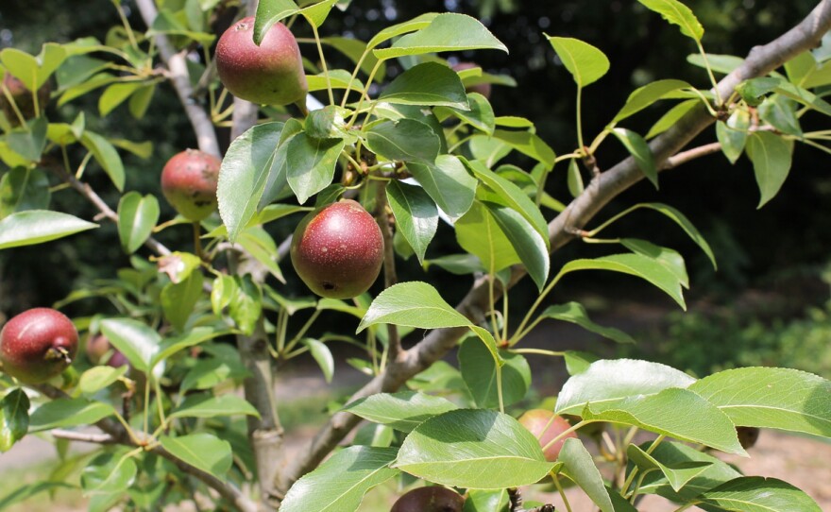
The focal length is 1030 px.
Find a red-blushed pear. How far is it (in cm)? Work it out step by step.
Location: (338, 250)
Edge pixels: (330, 298), (346, 199)
Apparent span = sqrt((346 - 330)^2 + (298 - 199)^2) = 100 px
True span ≈ 4.8 cm
Depth = focal length * true span / apparent span = 1030 * 4.8 / 100 = 49.4 cm
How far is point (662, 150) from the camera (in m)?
0.62
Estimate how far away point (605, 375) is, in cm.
51.7
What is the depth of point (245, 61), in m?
0.51
